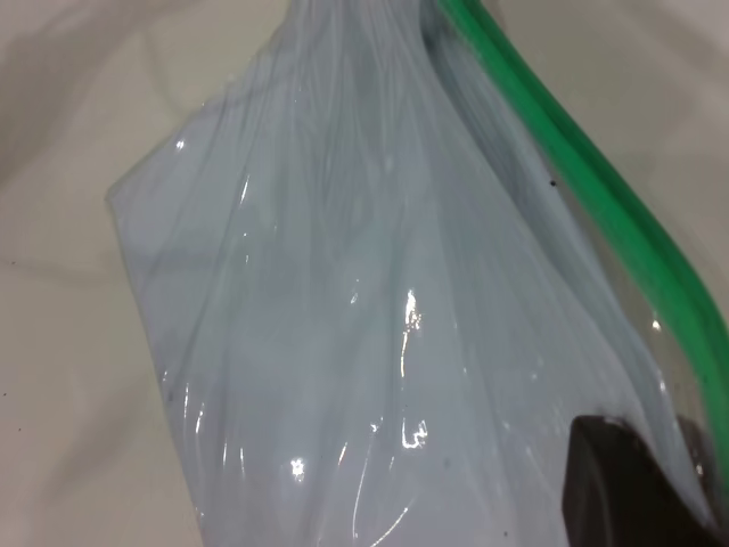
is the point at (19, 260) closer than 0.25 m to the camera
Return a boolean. false
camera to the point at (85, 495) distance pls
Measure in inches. 12.5 in
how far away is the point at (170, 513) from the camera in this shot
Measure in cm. 28.8 cm
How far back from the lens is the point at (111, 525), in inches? 11.9 in
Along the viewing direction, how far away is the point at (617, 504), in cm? 9.5 cm
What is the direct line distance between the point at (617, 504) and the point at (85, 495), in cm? 28.0 cm
